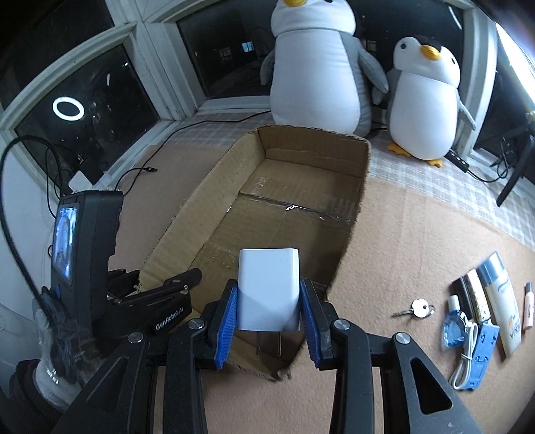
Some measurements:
Question: Check whether the white wall charger at (268, 273) measures more than 2 inches from side to side.
Answer: No

Question: How far is it from the key at (420, 308) over to the white wall charger at (268, 273)? Answer in a sentence.
Answer: Measured in 3D, the distance from the key at (420, 308) to the white wall charger at (268, 273) is 6.9 inches.

Question: From the camera's point of view, is the key at (420, 308) or the white wall charger at (268, 273) farther away? Answer in a sentence.
Answer: In this photo, of the white wall charger at (268, 273) and the key at (420, 308), the more distant one is the key.

